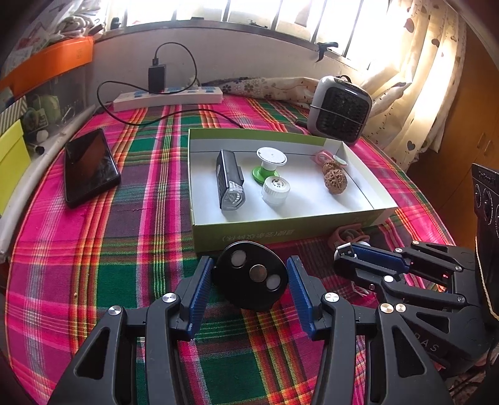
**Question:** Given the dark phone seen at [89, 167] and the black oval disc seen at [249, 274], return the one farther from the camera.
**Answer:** The dark phone.

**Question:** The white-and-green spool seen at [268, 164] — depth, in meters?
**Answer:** Approx. 0.202 m.

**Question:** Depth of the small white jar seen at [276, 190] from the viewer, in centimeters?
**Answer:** Approx. 18.6 cm.

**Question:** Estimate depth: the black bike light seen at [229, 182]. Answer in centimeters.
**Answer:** Approx. 16.6 cm.

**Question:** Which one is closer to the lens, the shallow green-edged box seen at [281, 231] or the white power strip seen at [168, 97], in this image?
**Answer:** The shallow green-edged box.

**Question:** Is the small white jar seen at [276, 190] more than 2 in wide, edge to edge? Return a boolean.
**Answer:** False

